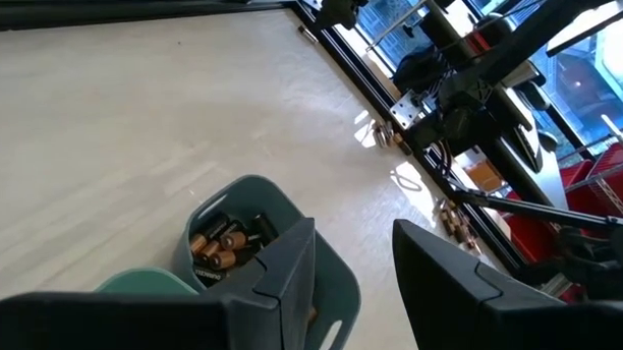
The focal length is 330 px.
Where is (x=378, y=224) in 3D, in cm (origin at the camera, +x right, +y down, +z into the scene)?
(9.4, 7.0, 46.5)

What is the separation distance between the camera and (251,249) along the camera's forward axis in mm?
295

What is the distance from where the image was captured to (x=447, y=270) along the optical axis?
0.224 feet

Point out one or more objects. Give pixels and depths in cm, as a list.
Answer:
- grey-blue tray [252,208]: 30.1 cm

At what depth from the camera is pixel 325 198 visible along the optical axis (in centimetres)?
42.3

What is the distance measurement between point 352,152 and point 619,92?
3.396m

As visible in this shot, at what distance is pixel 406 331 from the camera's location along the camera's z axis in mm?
395

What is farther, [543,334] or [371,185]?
[371,185]

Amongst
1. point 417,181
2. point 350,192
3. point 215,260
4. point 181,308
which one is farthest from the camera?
point 417,181

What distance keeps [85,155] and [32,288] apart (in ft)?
0.347

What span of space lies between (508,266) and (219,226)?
625 mm

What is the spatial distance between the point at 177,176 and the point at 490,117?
0.858 metres

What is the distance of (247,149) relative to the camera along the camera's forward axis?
0.382 m

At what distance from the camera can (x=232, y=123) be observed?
38.6 cm

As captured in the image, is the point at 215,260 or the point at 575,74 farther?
the point at 575,74

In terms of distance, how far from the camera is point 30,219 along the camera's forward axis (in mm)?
223

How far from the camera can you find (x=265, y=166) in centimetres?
38.5

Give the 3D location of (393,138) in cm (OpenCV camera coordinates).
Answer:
(15.5, -6.8, 62.1)
